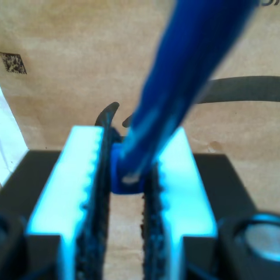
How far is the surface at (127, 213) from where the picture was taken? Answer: 41.0 cm.
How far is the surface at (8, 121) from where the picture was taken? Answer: 32.4 cm.
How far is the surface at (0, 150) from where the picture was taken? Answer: 34.9 cm.
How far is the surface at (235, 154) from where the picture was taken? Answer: 34.9 cm.
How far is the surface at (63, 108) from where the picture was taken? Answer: 30.9 cm.
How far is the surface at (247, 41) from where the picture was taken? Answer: 27.7 cm.
